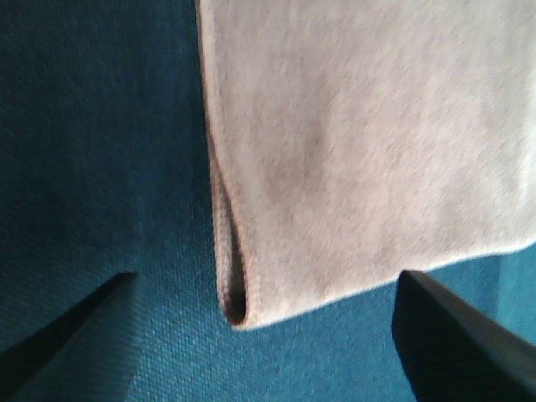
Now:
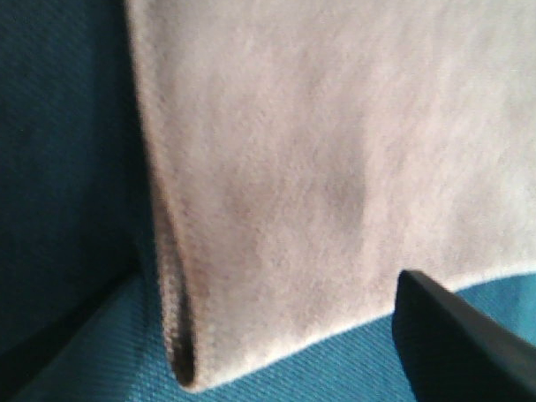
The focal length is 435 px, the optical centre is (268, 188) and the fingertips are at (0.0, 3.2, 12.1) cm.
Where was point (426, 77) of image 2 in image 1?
[416, 92]
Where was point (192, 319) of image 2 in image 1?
[245, 270]
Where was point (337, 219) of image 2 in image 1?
[348, 203]
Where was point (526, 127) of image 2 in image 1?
[500, 133]
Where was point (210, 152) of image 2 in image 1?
[255, 148]
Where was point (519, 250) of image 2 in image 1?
[497, 232]
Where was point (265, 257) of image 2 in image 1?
[293, 230]
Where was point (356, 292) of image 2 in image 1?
[363, 262]
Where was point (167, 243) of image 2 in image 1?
[222, 217]
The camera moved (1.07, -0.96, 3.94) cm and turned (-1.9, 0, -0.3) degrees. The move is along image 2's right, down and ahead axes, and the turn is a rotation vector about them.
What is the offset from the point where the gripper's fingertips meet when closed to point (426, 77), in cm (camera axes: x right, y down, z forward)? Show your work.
Match in image 1: (416, 92)
Lens distortion: small
With the camera's turn undone = (416, 92) rotated by (1.9, 0, 0.3) degrees = (418, 78)
Disparity in x = 418 − 426 = -8 px, too small to triangulate
Depth ≈ 14.4 cm
Right of the camera = (x − centre x) × depth ÷ focal length = (426 − 268) × 14.4 ÷ 435 = 5.2 cm
Down from the camera = (y − centre y) × depth ÷ focal length = (77 − 188) × 14.4 ÷ 435 = -3.7 cm
Offset = (right, down, depth) − fingertips = (5.2, -3.7, 14.4) − (0.0, 3.2, 12.1) = (5.2, -6.9, 2.3) cm
If I closed now, would that point be between the fingertips? no
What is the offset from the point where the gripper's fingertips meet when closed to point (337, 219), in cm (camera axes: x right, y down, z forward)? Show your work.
Match in image 1: (348, 203)
Lens distortion: small
With the camera's turn undone = (348, 203) rotated by (1.9, 0, 0.3) degrees = (348, 189)
Disparity in y = 189 − 219 = -30 px
Pixels from centre = 189 − 188 = 1 px
Depth = (focal length × move down − pixels from centre × move ahead) ÷ disparity = (435 × (-0.96) − 1 × 3.94) ÷ (-30) = (-417.6 − 3.94) ÷ (-30) = -421.54 ÷ (-30) = 14.1 cm
Right of the camera = (x − centre x) × depth ÷ focal length = (337 − 268) × 14.1 ÷ 435 = 2.2 cm
Down from the camera = (y − centre y) × depth ÷ focal length = (219 − 188) × 14.1 ÷ 435 = 1.0 cm
Offset = (right, down, depth) − fingertips = (2.2, 1.0, 14.1) − (0.0, 3.2, 12.1) = (2.2, -2.2, 2.0) cm
If I closed now, would that point be between the fingertips? no
